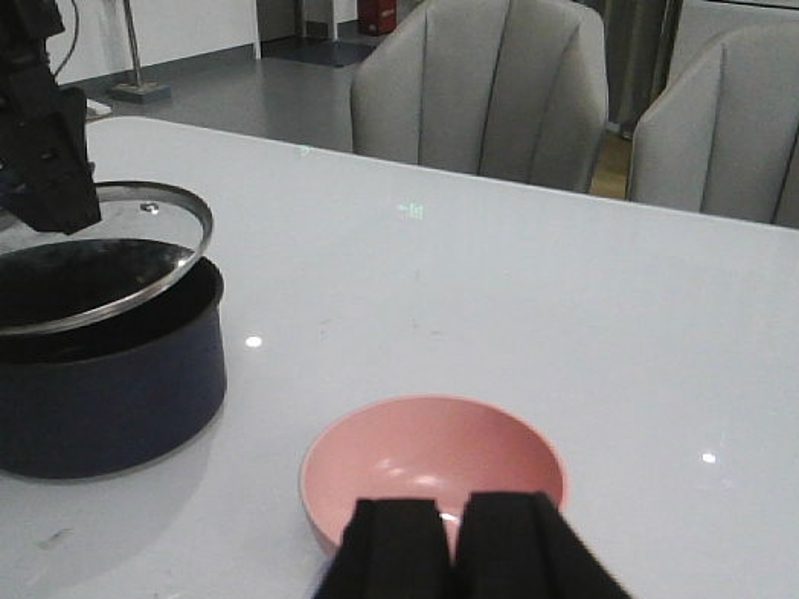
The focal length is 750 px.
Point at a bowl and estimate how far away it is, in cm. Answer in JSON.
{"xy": [441, 448], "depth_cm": 44.0}
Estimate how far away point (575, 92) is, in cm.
125.8
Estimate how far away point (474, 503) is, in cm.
10.9
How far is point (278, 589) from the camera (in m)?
0.385
